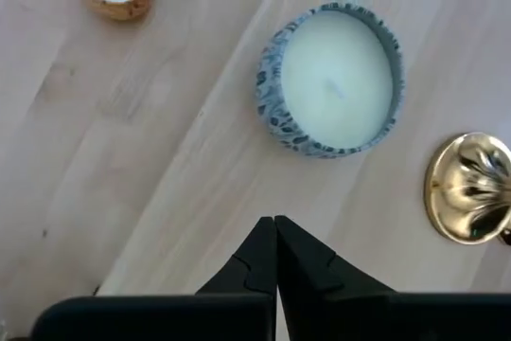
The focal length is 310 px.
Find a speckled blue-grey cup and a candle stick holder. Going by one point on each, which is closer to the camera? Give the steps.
Speckled blue-grey cup: at (294, 138), depth ≈ 12.3 cm
Candle stick holder: at (478, 197), depth ≈ 17.1 cm
Comparison: 12.3 < 17.1
Closer: speckled blue-grey cup
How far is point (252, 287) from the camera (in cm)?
6.0
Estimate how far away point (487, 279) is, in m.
0.389
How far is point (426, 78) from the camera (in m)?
0.173
